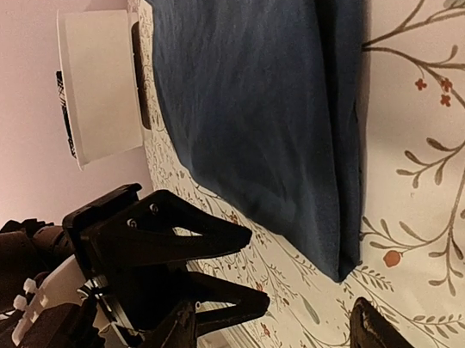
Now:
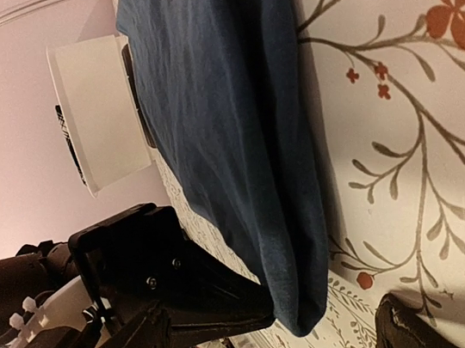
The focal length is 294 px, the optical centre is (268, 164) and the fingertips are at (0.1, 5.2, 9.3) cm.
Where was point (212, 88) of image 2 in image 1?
[281, 69]
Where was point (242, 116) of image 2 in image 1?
[316, 95]
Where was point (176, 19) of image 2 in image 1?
[241, 2]
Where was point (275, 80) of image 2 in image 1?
[340, 74]
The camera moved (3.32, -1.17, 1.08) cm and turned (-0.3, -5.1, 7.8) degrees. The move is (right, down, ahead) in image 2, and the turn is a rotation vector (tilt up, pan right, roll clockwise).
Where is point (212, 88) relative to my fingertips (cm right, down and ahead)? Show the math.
Same point in image 1: (281, 69)
Lens distortion: small
Without the rotation = (281, 69) rotated by (0.3, 5.1, -7.8) degrees = (294, 64)
Shift in x = 294 - 212 = 82 px
Pixels from centre = 294 - 268 = 26 px
Depth = (focal length * move right - pixels from centre * move ahead) / shift = (294 * 3.32 - 26 * 1.08) / 82 = (976.08 - 28.08) / 82 = 948 / 82 = 11.6 cm
Right of the camera = (x - centre x) * depth / focal length = (212 - 268) * 11.6 / 294 = -2.2 cm
Down from the camera = (y - centre y) * depth / focal length = (88 - 164) * 11.6 / 294 = -3.0 cm
From the fingertips = (right, down, depth) - fingertips = (-2.2, -3.0, 11.6) - (0.1, 5.2, 9.3) = (-2.3, -8.2, 2.3) cm
Between the fingers? no
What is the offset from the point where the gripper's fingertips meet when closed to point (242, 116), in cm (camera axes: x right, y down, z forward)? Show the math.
Same point in image 1: (316, 95)
Lens distortion: small
Without the rotation = (316, 95) rotated by (0.3, 5.1, -7.8) degrees = (333, 84)
Shift in x = 333 - 242 = 91 px
Pixels from centre = 333 - 268 = 65 px
Depth = (focal length * move right - pixels from centre * move ahead) / shift = (294 * 3.32 - 65 * 1.08) / 91 = (976.08 - 70.2) / 91 = 905.88 / 91 = 10.0 cm
Right of the camera = (x - centre x) * depth / focal length = (242 - 268) * 10.0 / 294 = -0.9 cm
Down from the camera = (y - centre y) * depth / focal length = (116 - 164) * 10.0 / 294 = -1.6 cm
From the fingertips = (right, down, depth) - fingertips = (-0.9, -1.6, 10.0) - (0.1, 5.2, 9.3) = (-1.0, -6.8, 0.7) cm
Between the fingers? no
